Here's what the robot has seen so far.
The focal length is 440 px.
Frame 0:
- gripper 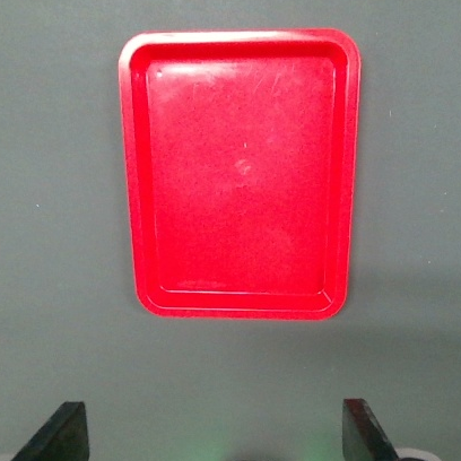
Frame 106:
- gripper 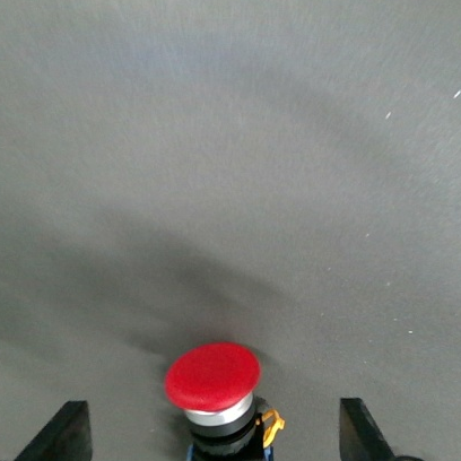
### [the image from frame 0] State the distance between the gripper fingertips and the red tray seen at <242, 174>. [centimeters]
40.6 cm

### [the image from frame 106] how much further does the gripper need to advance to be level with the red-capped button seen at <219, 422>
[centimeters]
0.6 cm

